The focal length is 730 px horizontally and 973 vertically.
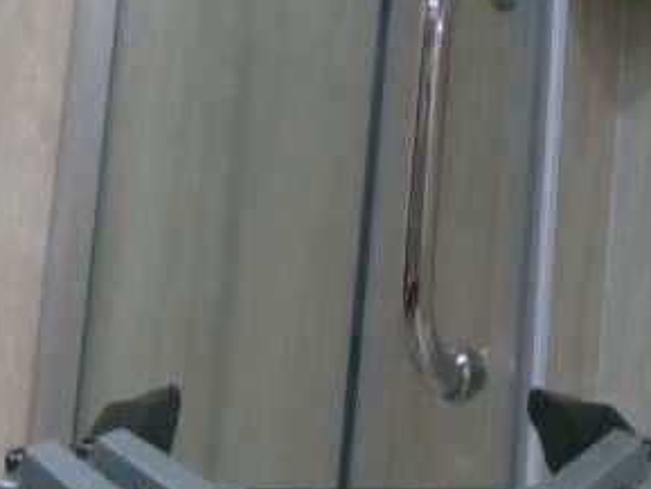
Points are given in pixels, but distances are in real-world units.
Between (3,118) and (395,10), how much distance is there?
40.5cm

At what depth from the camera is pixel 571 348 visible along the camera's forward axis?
1116 mm

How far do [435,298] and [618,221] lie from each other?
91.9 cm

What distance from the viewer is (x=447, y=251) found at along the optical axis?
1.082 feet

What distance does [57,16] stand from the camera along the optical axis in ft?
2.101

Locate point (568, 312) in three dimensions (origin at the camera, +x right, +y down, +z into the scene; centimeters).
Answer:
(36.6, 7.3, 111.0)

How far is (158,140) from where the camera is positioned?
56.0 centimetres

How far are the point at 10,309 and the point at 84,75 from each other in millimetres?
165

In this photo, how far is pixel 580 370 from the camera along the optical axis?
113.6cm

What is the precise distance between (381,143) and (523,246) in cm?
7.8

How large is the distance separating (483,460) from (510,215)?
0.082 meters

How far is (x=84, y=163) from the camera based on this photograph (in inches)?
25.28

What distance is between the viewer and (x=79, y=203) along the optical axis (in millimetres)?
642

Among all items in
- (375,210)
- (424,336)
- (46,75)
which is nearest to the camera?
(424,336)

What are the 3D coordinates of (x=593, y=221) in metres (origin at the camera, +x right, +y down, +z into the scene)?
(0.417, -0.029, 1.140)

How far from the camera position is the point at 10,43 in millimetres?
618

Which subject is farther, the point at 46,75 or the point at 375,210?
the point at 46,75

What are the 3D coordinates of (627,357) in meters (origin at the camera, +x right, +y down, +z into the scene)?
(0.457, 0.125, 1.122)

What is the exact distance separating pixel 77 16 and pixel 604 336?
871mm

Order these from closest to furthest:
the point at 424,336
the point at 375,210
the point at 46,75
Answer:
the point at 424,336
the point at 375,210
the point at 46,75

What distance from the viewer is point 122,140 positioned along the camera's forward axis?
2.124 feet

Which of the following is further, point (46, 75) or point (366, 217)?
point (46, 75)
